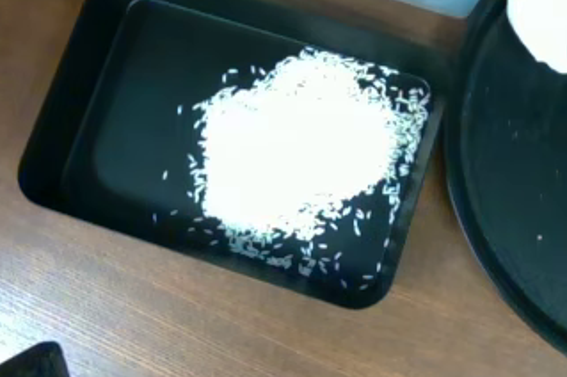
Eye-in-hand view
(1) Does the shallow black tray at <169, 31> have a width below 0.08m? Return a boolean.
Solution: False
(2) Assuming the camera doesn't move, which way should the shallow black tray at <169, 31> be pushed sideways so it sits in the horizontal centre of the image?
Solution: right
